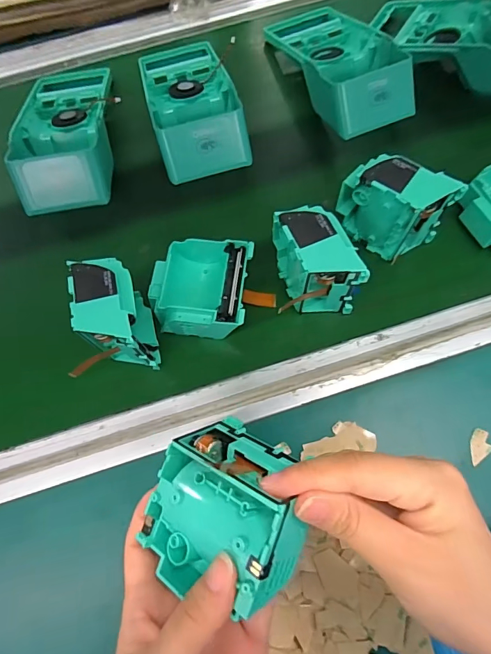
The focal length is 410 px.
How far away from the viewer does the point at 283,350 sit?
35.3cm

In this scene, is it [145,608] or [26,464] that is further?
[26,464]

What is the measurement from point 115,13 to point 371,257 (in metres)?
0.410

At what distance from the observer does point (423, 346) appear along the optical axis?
329 mm

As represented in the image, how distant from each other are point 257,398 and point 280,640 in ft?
0.523

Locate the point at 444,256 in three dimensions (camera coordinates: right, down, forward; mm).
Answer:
(179, -63, 370)

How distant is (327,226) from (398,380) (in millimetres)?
132

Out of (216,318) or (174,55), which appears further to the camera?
(174,55)

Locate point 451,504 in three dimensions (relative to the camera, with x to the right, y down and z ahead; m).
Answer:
(0.087, 0.075, 0.170)

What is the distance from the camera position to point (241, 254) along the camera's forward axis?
33.3 cm

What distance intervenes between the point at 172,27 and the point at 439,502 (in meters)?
0.544

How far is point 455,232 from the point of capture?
37.0 centimetres

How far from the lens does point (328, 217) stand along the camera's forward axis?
0.296 metres

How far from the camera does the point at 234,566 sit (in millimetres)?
175

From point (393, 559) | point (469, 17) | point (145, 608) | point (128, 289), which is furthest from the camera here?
point (469, 17)

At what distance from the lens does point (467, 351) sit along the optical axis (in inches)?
12.88

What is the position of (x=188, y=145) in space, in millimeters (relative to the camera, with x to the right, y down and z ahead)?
(-50, -158, 363)

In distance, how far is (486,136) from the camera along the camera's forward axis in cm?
44.4

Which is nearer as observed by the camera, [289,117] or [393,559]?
[393,559]

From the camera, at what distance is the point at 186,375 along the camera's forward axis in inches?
13.34

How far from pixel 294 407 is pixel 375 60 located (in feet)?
1.159

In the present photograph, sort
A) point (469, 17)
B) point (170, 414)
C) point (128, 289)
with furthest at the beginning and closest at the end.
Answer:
1. point (469, 17)
2. point (170, 414)
3. point (128, 289)

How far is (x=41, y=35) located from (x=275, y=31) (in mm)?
270
